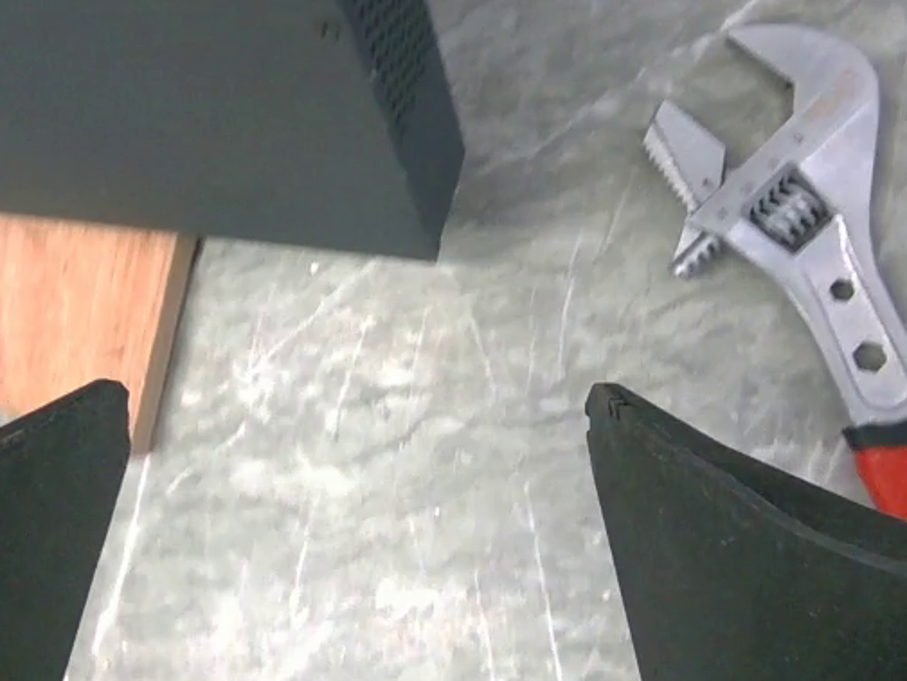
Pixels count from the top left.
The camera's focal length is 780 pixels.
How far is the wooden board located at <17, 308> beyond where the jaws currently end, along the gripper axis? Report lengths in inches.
~4.9 inches
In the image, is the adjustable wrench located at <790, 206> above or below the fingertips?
above
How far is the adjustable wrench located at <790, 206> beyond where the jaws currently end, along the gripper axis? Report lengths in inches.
~3.5 inches
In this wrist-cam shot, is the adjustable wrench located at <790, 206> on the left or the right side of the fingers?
right
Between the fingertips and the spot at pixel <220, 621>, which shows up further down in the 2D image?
the spot at pixel <220, 621>
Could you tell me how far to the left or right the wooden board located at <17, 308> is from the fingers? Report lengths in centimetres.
14.9 centimetres to the left
